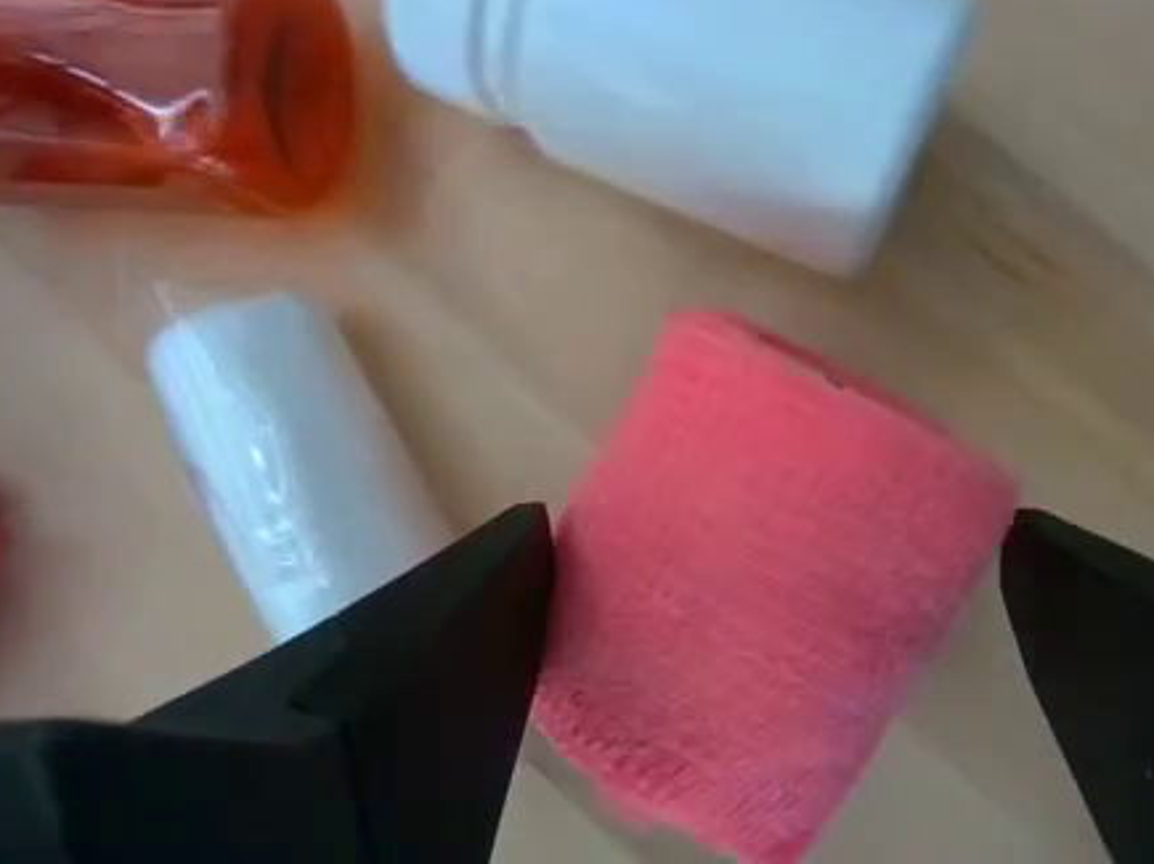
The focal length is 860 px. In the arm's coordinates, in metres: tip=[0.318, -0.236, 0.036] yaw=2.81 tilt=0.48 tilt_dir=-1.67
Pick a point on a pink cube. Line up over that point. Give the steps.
Pink cube: at (773, 584)
Where the gripper would land: (781, 545)
Offset right in the image ≈ 0.000 m
Offset up in the image ≈ -0.003 m
Image right, in the arm's axes = (cos(yaw), sin(yaw)) = (cos(2.81), sin(2.81)) = (-0.946, 0.326)
Image up, in the arm's axes = (-sin(yaw), cos(yaw)) = (-0.326, -0.946)
Move = offset right · image right + offset up · image up = 0.000 · (-0.946, 0.326) + (-0.003) · (-0.326, -0.946) = (0.001, 0.003) m
Target = tip + move = (0.318, -0.236) + (0.001, 0.003) = (0.319, -0.233) m
Distance to move = √(0.001² + 0.003²) = 0.003 m
Lined up before the move (within 0.02 m)? 0.003 < 0.02, so yes
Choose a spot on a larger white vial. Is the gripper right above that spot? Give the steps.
Larger white vial: at (672, 56)
Where the gripper would land: (781, 545)
Offset right in the image ≈ -0.014 m
Offset up in the image ≈ 0.068 m
Image right, in the arm's axes = (cos(yaw), sin(yaw)) = (cos(2.81), sin(2.81)) = (-0.946, 0.326)
Image up, in the arm's axes = (-sin(yaw), cos(yaw)) = (-0.326, -0.946)
Move = offset right · image right + offset up · image up = -0.014 · (-0.946, 0.326) + 0.068 · (-0.326, -0.946) = (-0.009, -0.069) m
Target = tip + move = (0.318, -0.236) + (-0.009, -0.069) = (0.309, -0.305) m
Distance to move = √((-0.009)² + (-0.069)²) = 0.070 m
Lined up (within 0.02 m)? 0.070 ≥ 0.02, so no
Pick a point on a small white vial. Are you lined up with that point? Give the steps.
Small white vial: at (282, 451)
Where the gripper would land: (781, 545)
Offset right in the image ≈ -0.087 m
Offset up in the image ≈ 0.014 m
Image right, in the arm's axes = (cos(yaw), sin(yaw)) = (cos(2.81), sin(2.81)) = (-0.946, 0.326)
Image up, in the arm's axes = (-sin(yaw), cos(yaw)) = (-0.326, -0.946)
Move = offset right · image right + offset up · image up = -0.087 · (-0.946, 0.326) + 0.014 · (-0.326, -0.946) = (0.078, -0.042) m
Target = tip + move = (0.318, -0.236) + (0.078, -0.042) = (0.396, -0.278) m
Distance to move = √(0.078² + (-0.042)²) = 0.089 m
Lined up (within 0.02 m)? 0.089 ≥ 0.02, so no
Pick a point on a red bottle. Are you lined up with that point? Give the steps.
Red bottle: at (99, 56)
Where the gripper would land: (781, 545)
Offset right in the image ≈ -0.113 m
Offset up in the image ≈ 0.080 m
Image right, in the arm's axes = (cos(yaw), sin(yaw)) = (cos(2.81), sin(2.81)) = (-0.946, 0.326)
Image up, in the arm's axes = (-sin(yaw), cos(yaw)) = (-0.326, -0.946)
Move = offset right · image right + offset up · image up = -0.113 · (-0.946, 0.326) + 0.080 · (-0.326, -0.946) = (0.081, -0.113) m
Target = tip + move = (0.318, -0.236) + (0.081, -0.113) = (0.399, -0.349) m
Distance to move = √(0.081² + (-0.113)²) = 0.139 m
Lined up (within 0.02 m)? 0.139 ≥ 0.02, so no
